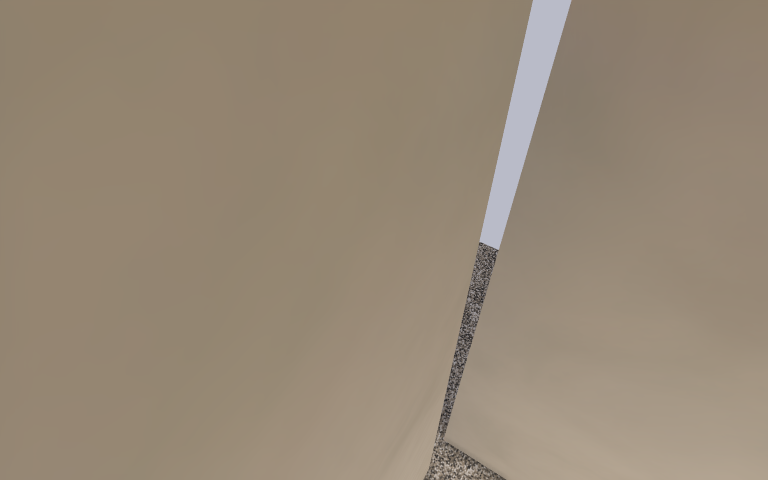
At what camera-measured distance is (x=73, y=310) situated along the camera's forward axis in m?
0.070

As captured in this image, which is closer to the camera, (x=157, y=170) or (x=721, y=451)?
(x=157, y=170)

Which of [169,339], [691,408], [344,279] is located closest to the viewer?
[169,339]

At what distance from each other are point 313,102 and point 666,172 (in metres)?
0.356

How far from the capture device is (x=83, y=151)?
61 mm

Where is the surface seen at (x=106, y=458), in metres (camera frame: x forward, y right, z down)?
(0.090, -0.058, 0.046)

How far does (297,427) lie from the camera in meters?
0.181

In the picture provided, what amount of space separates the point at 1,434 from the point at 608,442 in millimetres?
905

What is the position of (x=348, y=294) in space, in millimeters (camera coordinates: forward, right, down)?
(169, -14, 21)

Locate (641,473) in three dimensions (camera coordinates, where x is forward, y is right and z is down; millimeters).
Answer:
(790, 470, 426)

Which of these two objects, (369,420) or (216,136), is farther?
(369,420)

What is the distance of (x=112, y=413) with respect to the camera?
86 mm

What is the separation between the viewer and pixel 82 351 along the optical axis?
2.92 inches

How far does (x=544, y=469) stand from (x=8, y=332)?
124.6cm

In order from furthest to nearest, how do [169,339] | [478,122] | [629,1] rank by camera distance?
[629,1] > [478,122] > [169,339]

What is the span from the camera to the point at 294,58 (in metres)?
0.089

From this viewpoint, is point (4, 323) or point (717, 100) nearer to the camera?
point (4, 323)

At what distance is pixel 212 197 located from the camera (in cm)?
8.6

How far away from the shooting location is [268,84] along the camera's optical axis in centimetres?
8.6

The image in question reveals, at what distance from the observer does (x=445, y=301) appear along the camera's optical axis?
0.366 m

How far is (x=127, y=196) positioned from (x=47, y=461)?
0.051m

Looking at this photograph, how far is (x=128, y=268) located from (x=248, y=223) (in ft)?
0.093

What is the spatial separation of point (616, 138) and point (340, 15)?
33.1cm
